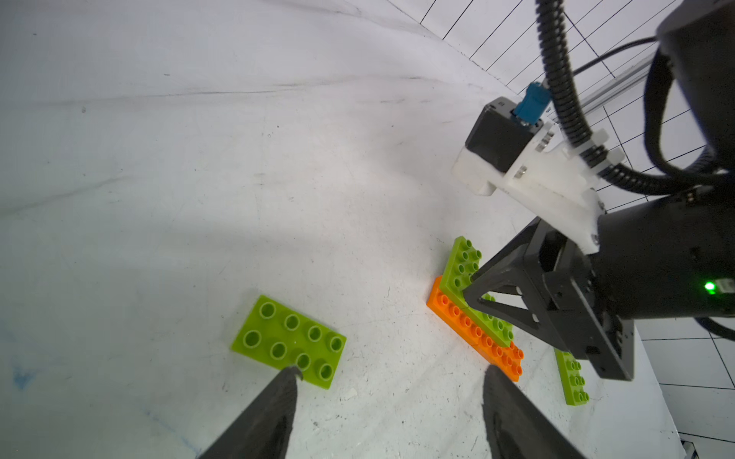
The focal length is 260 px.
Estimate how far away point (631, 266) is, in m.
0.129
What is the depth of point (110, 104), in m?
0.152
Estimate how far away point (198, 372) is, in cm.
13.6
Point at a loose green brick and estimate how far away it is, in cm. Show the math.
Pixel: (289, 342)
Endpoints: (245, 321), (339, 361)
Size in the image = √((339 - 245)² + (361 - 321)²) = 102 px
Real size ≈ 6.3 cm
Distance from the camera = focal length · real size / size in the image = 260 · 6.3 / 102 = 16.1 cm
